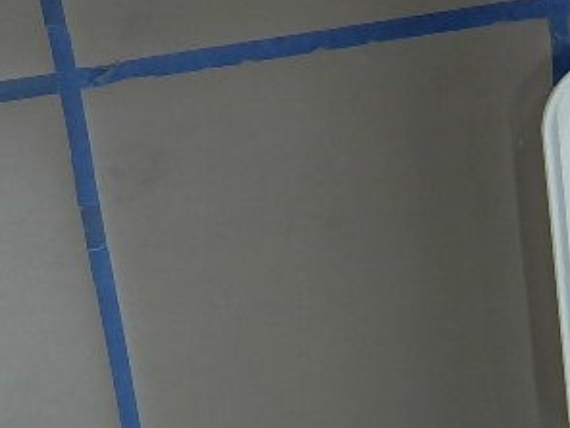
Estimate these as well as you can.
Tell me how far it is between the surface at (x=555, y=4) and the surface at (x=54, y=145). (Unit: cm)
25.1
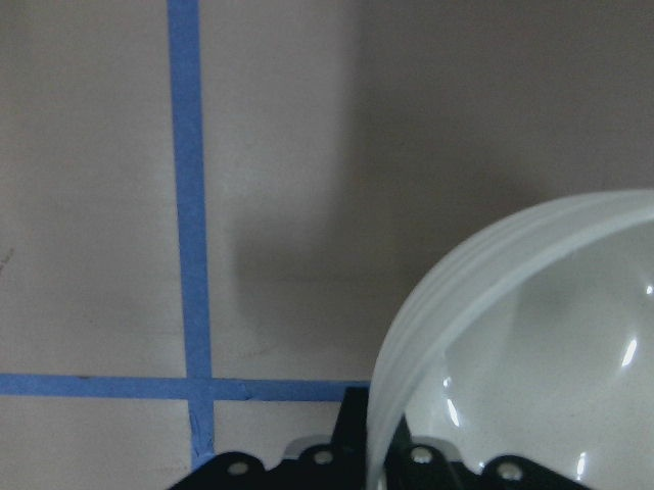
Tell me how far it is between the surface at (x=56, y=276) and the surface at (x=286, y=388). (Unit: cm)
9.7
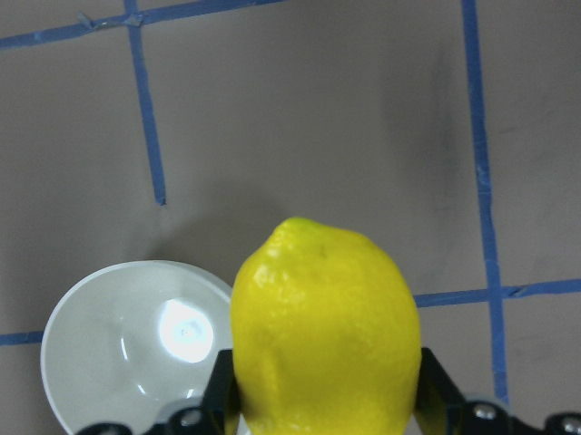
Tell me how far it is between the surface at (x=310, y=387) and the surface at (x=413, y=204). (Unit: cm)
21.8
